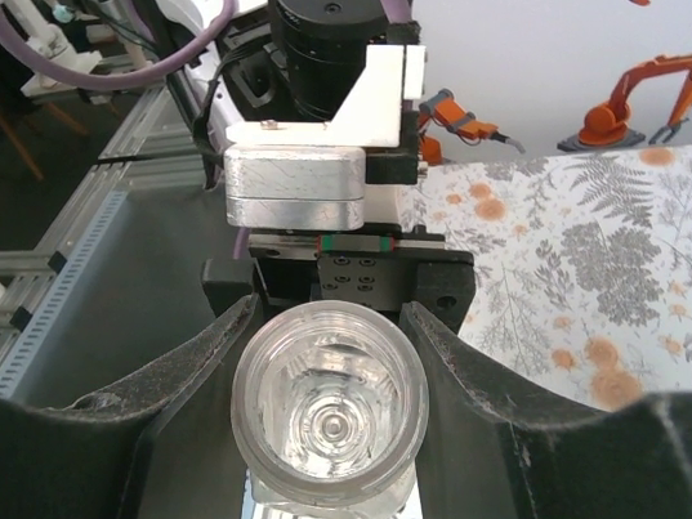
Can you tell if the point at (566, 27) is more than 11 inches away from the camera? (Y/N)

Y

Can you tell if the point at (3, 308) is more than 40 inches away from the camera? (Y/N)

N

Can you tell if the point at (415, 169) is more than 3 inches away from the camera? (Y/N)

Y

